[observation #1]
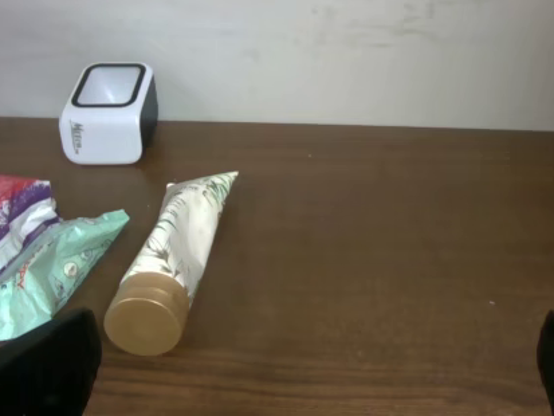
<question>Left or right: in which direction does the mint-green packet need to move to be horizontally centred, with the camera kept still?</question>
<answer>right</answer>
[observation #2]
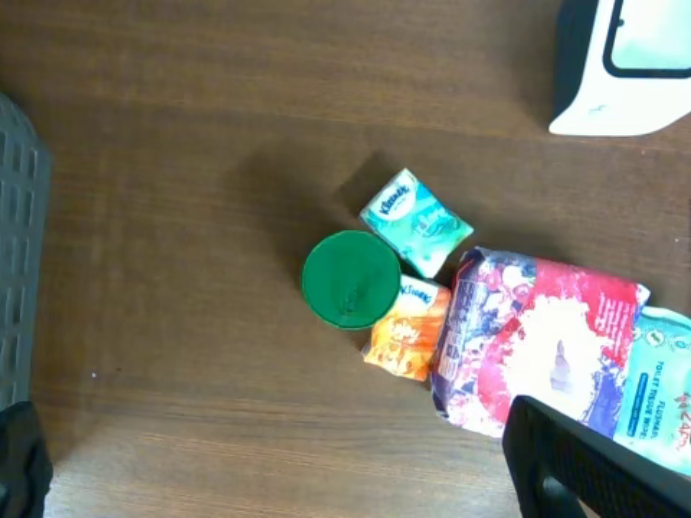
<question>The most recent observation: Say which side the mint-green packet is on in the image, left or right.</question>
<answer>right</answer>
